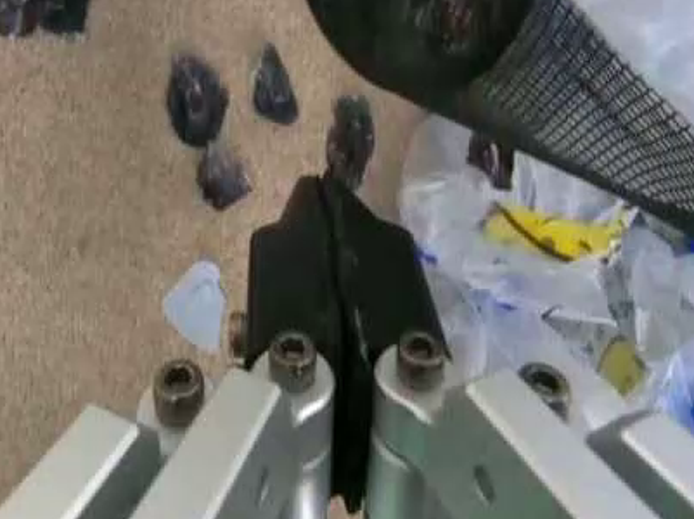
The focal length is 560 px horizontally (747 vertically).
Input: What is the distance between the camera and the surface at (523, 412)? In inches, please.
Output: The camera is 3.0 inches from the surface at (523, 412).
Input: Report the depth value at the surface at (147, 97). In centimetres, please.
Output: Looks like 44.5 centimetres.
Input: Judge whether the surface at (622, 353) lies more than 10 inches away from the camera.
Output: Yes
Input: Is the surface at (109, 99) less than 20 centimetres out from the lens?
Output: No
